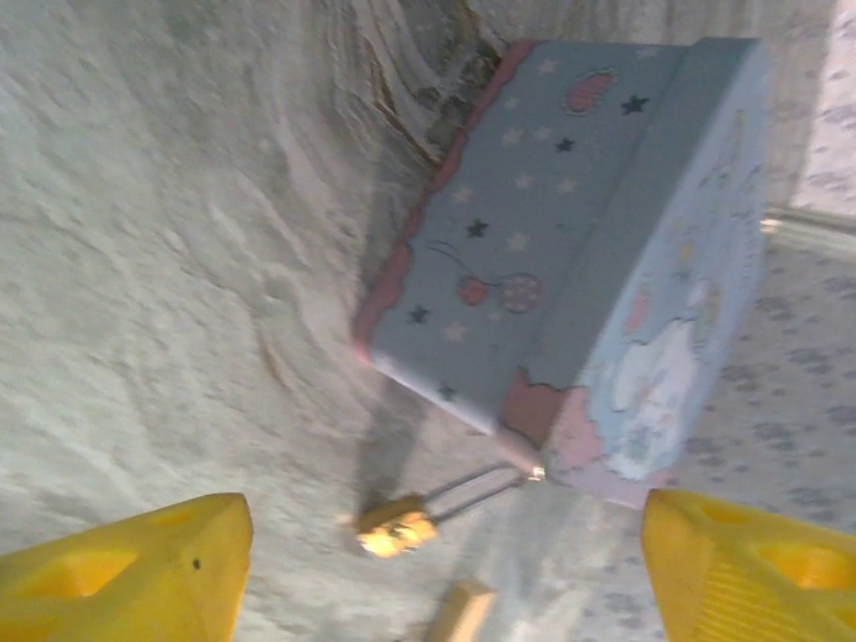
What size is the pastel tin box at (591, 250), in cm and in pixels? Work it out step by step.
True size ≈ 11.7 cm
Endpoints: (491, 433), (708, 39)
Size in pixels = √((708 - 491)² + (433 - 39)²) = 450 px
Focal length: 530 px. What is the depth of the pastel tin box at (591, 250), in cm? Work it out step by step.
Distance from the camera = focal length × true size / size in pixels = 530 × 11.7 / 450 = 13.8 cm
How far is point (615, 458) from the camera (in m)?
0.174
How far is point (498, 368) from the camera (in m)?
0.133
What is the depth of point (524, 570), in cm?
39.1
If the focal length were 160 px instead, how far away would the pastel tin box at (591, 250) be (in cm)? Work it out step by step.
Distance from the camera = focal length × true size / size in pixels = 160 × 11.7 / 450 = 4.2 cm
